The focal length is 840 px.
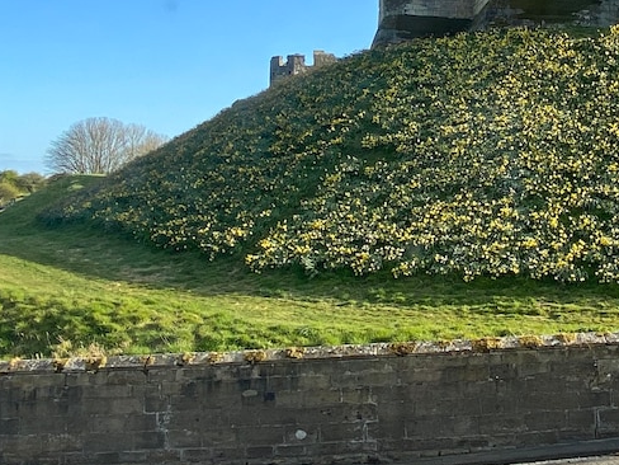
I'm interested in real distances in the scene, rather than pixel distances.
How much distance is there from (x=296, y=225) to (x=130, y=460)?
993cm

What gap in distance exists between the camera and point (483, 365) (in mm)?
10639

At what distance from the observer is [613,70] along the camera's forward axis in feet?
81.4

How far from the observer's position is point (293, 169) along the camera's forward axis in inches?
955

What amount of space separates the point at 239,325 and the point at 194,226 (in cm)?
929

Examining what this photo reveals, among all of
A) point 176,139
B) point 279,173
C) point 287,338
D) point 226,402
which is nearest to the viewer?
point 226,402

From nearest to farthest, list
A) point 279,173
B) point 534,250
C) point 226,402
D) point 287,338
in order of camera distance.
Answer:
point 226,402
point 287,338
point 534,250
point 279,173

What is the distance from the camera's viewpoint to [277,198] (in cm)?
2273

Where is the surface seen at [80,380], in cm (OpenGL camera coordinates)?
(-276, -176, -1140)

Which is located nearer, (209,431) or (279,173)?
(209,431)

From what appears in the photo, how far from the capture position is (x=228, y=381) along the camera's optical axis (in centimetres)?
1103

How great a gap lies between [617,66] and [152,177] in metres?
15.4

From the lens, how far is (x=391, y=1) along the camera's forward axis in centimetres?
3940

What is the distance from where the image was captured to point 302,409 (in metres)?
10.9

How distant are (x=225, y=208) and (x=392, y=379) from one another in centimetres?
1325

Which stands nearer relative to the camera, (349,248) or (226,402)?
(226,402)

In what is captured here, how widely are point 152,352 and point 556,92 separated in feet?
52.4

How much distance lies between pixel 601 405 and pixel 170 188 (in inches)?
715

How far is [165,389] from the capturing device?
1117cm

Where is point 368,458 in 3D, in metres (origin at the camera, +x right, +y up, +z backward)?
(0.77, -2.72, -10.82)

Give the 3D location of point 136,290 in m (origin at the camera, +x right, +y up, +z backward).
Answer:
(-3.39, -1.08, -18.09)

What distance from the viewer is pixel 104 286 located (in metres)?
18.8

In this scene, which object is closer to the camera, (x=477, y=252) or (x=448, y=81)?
(x=477, y=252)
